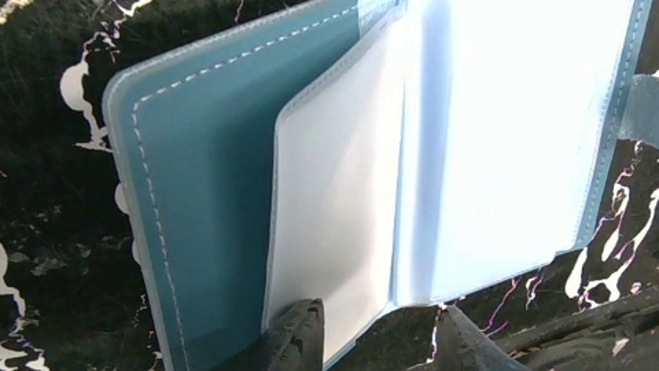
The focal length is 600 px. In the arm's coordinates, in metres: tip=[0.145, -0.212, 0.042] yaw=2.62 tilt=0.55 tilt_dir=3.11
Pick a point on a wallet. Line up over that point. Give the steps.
Wallet: pixel (361, 146)
Spot straight below the gripper: (346, 276)
Error right in the picture ≈ 0.007 m
Error up in the picture ≈ 0.036 m
Picture right, in the arm's axes = (cos(yaw), sin(yaw)) = (cos(2.62), sin(2.62)) = (-0.867, 0.498)
Picture up, in the arm's axes = (-sin(yaw), cos(yaw)) = (-0.498, -0.867)
Move = error right · picture right + error up · picture up = 0.007 · (-0.867, 0.498) + 0.036 · (-0.498, -0.867) = (-0.024, -0.028) m
Goal = tip + move = (0.145, -0.212) + (-0.024, -0.028) = (0.121, -0.240) m
Length of the move = √((-0.024)² + (-0.028)²) = 0.037 m
Already lined up (within 0.02 m)? 0.037 ≥ 0.02, so no
